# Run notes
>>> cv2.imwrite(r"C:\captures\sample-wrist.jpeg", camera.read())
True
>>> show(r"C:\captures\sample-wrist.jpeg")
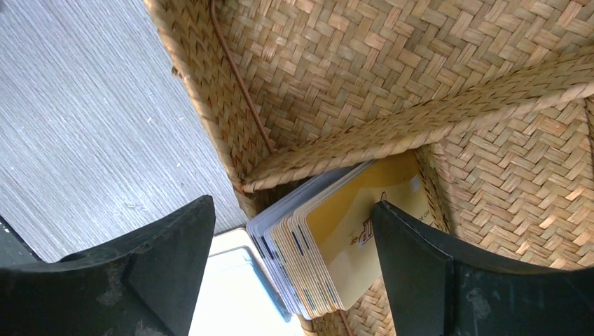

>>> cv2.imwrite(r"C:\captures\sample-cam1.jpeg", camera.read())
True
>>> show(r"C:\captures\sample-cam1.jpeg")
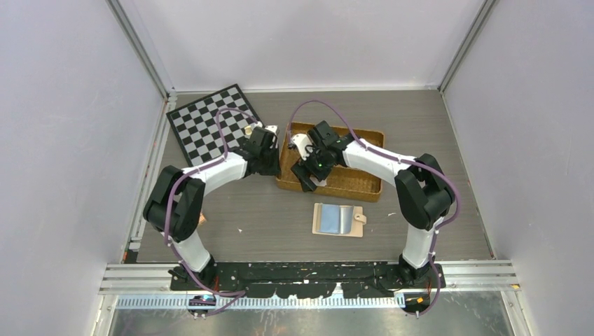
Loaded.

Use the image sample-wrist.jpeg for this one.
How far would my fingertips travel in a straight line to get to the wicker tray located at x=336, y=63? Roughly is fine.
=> 8 centimeters
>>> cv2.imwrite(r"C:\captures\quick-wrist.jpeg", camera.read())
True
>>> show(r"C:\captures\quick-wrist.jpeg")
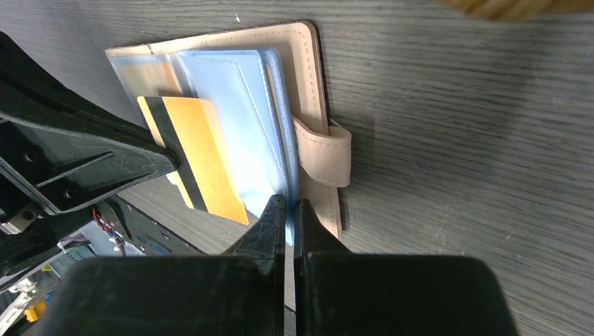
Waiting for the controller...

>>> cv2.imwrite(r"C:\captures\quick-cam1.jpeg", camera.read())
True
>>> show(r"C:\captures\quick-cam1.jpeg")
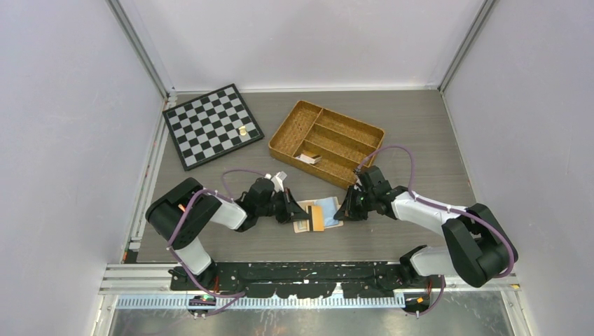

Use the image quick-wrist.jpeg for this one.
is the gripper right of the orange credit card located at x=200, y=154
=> yes
